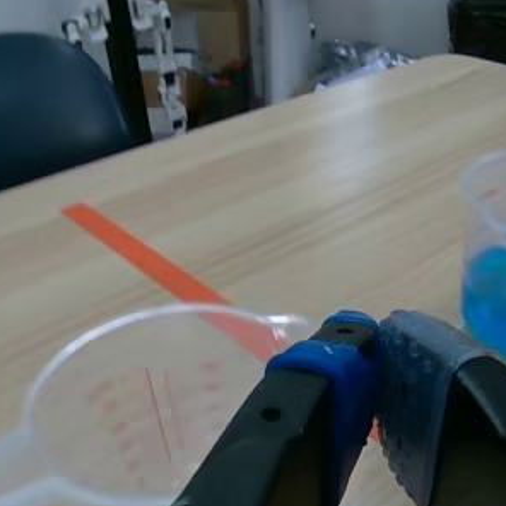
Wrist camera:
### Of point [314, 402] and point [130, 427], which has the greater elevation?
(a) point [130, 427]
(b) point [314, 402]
(b) point [314, 402]

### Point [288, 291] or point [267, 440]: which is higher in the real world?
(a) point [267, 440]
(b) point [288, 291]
(a) point [267, 440]

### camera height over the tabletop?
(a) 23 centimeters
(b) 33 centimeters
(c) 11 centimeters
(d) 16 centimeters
(a) 23 centimeters

